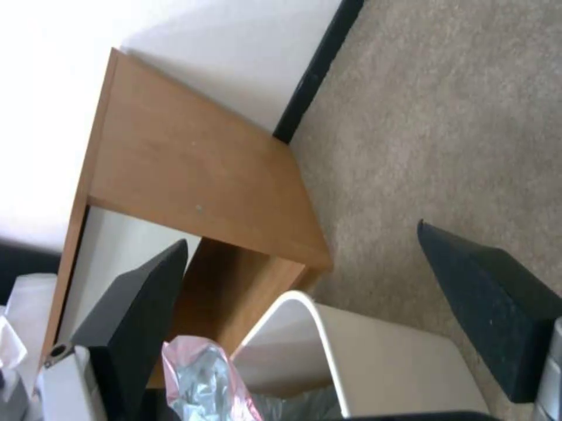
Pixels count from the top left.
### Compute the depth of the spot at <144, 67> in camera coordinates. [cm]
Somewhere near 57.9 cm.

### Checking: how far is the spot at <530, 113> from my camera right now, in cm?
Depth: 37.5 cm.

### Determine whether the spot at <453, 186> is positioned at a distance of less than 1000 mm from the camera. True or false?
True.

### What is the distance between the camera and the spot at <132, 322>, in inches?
About 3.2 in from the camera.

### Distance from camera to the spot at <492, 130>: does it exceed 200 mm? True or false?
True.

